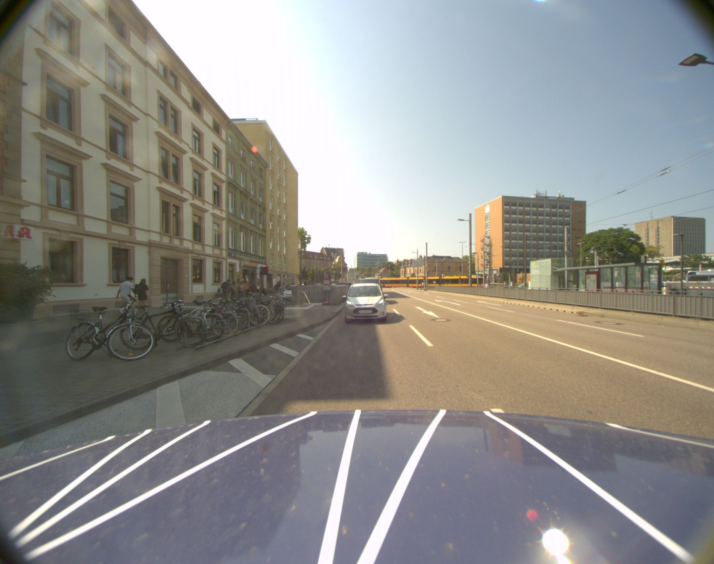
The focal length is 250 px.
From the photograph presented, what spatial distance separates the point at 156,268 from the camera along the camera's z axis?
15.6 m

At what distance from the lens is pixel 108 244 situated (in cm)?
1290

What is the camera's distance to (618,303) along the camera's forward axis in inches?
436

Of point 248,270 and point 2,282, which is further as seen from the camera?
point 248,270

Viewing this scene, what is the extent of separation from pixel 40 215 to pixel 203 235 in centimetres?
1017

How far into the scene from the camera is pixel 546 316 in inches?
480

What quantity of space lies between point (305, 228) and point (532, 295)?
57.9 m

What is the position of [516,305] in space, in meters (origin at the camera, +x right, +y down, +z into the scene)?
(11.20, 1.48, 17.78)

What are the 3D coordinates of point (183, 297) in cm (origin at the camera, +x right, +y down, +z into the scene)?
(-1247, 88, 1786)

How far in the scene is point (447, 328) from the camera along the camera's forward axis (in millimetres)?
8748

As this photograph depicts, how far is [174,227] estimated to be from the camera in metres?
17.8

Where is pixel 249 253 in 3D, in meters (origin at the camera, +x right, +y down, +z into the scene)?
(-12.26, -3.54, 28.31)

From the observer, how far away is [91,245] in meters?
12.1

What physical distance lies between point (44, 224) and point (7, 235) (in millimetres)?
1621

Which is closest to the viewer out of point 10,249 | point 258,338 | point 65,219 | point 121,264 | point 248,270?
point 258,338

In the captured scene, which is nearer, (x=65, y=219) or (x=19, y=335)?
(x=19, y=335)

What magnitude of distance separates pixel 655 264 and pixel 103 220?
1410 inches

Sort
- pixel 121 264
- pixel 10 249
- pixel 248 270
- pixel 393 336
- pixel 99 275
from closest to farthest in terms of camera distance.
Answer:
pixel 393 336
pixel 10 249
pixel 99 275
pixel 121 264
pixel 248 270

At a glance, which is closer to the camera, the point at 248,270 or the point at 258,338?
the point at 258,338

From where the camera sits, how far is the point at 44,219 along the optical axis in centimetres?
1031

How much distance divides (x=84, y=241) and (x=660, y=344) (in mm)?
21793

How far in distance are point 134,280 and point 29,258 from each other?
4462 mm

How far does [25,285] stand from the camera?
8.62 meters
